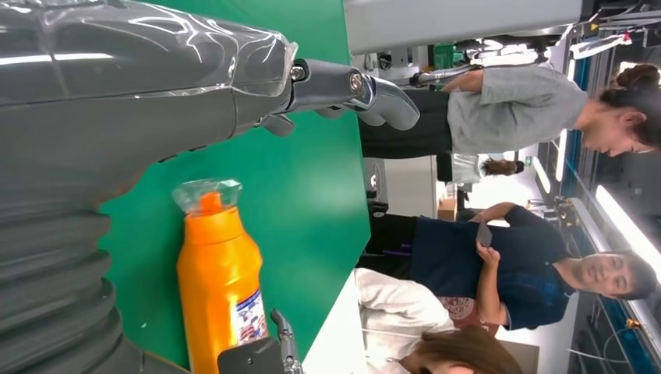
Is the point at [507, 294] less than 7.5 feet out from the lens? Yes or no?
yes
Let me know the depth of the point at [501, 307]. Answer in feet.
4.2 feet
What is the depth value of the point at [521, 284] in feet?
4.1 feet
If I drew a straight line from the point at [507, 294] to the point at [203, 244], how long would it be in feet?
4.3 feet
